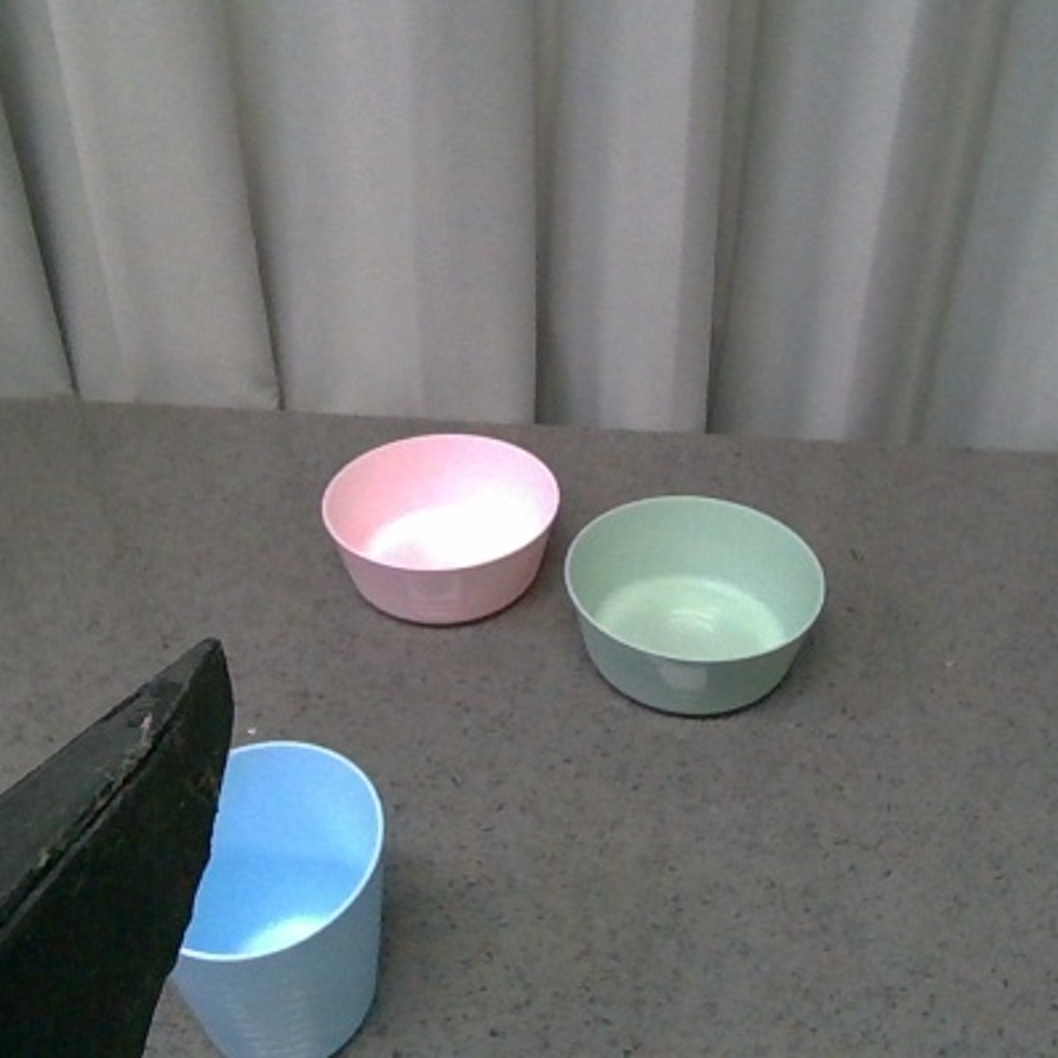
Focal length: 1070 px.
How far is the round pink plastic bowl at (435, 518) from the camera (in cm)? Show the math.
Actual size ~ 11.2 cm
Edge pixels: (329, 529), (550, 529)
Apparent size = 550 - 329 = 221 px
Depth = focal length * actual size / apparent size = 1070 * 11.2 / 221 = 54.2 cm
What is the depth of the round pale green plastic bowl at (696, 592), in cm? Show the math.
Actual size ~ 11.2 cm
Edge pixels: (576, 604), (819, 604)
Apparent size = 819 - 576 = 243 px
Depth = focal length * actual size / apparent size = 1070 * 11.2 / 243 = 49.3 cm
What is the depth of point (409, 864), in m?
0.404
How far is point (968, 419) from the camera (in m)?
0.718
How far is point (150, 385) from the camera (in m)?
0.706
